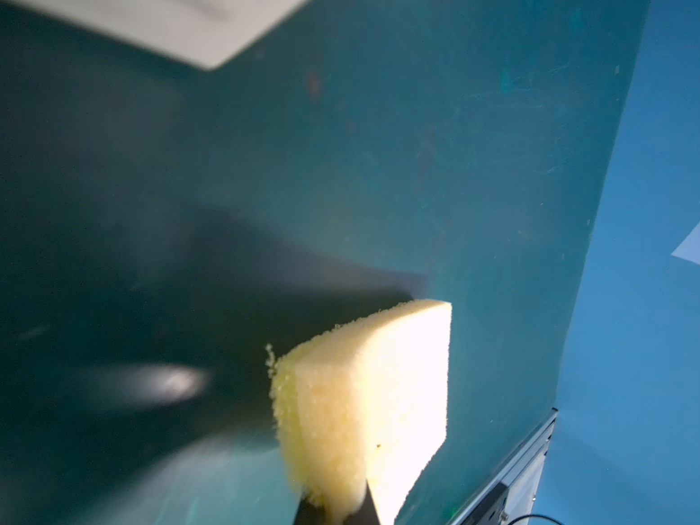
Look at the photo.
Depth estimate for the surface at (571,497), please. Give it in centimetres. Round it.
Approximately 46cm
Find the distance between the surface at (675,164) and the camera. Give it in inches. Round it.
Approximately 15in
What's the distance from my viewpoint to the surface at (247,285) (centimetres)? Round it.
Approximately 10cm
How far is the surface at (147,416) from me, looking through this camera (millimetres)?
Approximately 79mm
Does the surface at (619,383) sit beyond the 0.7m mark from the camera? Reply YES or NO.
NO
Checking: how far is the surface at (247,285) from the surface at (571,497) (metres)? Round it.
Approximately 0.62m
